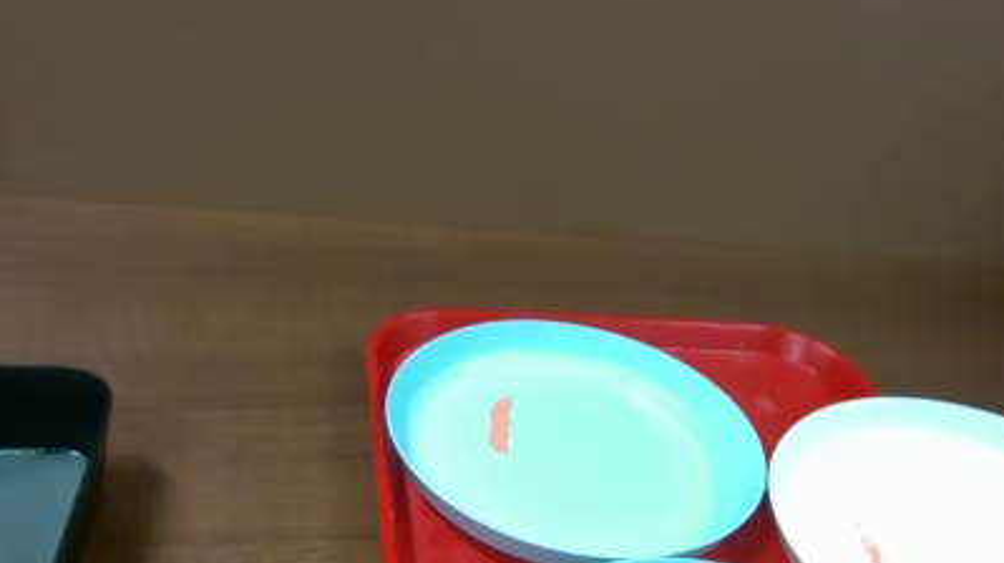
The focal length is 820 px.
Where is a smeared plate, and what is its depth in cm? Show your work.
Location: (582, 453)
Opposite edges: (386, 410), (764, 485)
Size in the image = sqrt((764 - 386)**2 + (485 - 410)**2) = 385 px
Real size ~ 18.2 cm
Depth = focal length * real size / size in the image = 820 * 18.2 / 385 = 38.8 cm
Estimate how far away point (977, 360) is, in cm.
58.1
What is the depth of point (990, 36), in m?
0.625
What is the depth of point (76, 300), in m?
0.458
